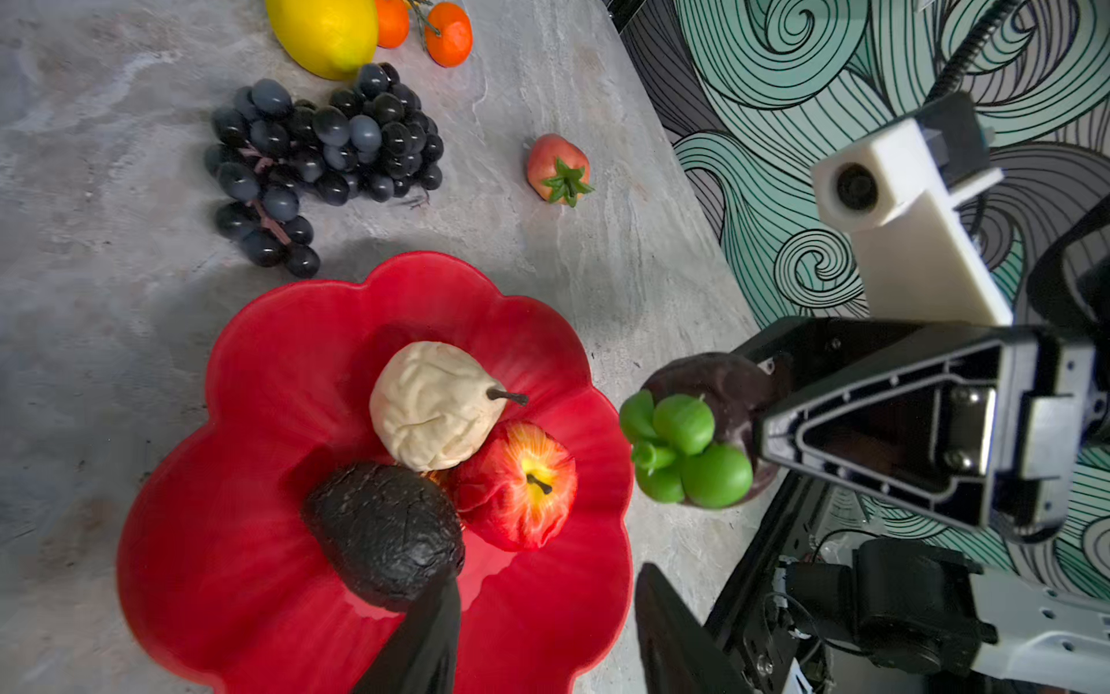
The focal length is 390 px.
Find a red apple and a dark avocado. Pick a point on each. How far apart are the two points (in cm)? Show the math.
Red apple: at (514, 487), depth ≈ 20.5 cm
Dark avocado: at (379, 516), depth ≈ 18.1 cm
Difference in the image plane ≈ 6.1 cm
Depth difference = 20.5 - 18.1 = 2.4 cm
Total distance = sqrt(difference in the image plane^2 + depth difference^2) = sqrt(6.1^2 + 2.4^2) = 6.6 cm
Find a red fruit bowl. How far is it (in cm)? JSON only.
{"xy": [240, 611], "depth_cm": 15.8}
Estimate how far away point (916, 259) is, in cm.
15.9
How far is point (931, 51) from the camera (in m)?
0.45
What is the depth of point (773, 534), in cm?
43.8
